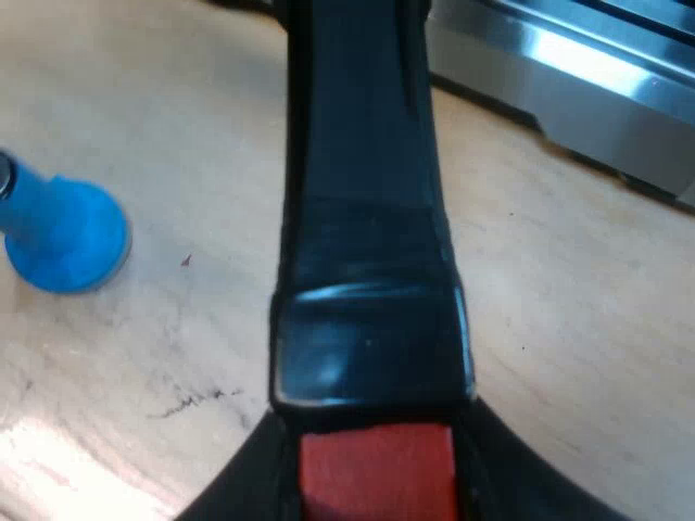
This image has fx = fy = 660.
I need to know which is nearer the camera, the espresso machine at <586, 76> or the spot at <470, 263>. espresso machine at <586, 76>
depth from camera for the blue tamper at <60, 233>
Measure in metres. 0.259
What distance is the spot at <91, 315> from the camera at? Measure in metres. 0.285
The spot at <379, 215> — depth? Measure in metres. 0.088
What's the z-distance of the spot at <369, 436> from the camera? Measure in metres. 0.082
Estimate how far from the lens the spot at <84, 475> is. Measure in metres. 0.266
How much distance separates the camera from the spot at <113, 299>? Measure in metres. 0.286
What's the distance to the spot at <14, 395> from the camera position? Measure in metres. 0.277
